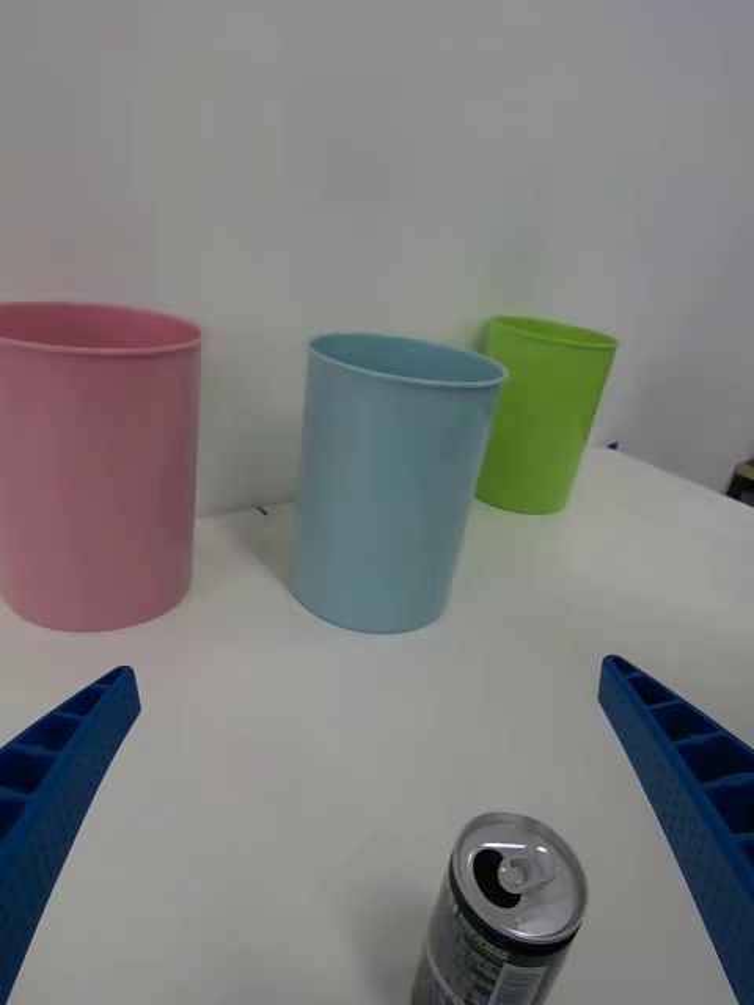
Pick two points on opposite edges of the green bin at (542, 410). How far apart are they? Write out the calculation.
Real size ≈ 27.0 cm
Endpoints: (496, 508), (553, 320)
Apparent size = sqrt((553 - 496)^2 + (508 - 320)^2) = 196 px
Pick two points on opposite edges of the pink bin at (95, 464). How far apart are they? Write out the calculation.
Real size ≈ 27.3 cm
Endpoints: (100, 305), (100, 630)
Apparent size = 630 - 305 = 325 px
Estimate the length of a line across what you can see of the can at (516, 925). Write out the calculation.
Real size ≈ 5.1 cm
Endpoints: (437, 900), (570, 943)
Apparent size = sqrt((570 - 437)^2 + (943 - 900)^2) = 140 px
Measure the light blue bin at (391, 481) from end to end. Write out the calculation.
Real size ≈ 26.9 cm
Endpoints: (380, 634), (409, 340)
Apparent size = sqrt((409 - 380)^2 + (634 - 340)^2) = 295 px
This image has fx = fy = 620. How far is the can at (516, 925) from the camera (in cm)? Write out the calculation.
Depth = focal length * real size / apparent size = 620 * 5.1 / 140 = 22.6 cm
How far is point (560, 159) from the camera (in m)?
0.751
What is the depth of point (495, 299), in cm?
79.3
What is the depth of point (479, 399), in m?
0.457
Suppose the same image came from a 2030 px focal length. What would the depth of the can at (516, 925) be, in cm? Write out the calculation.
Depth = focal length * real size / apparent size = 2030 * 5.1 / 140 = 74.0 cm
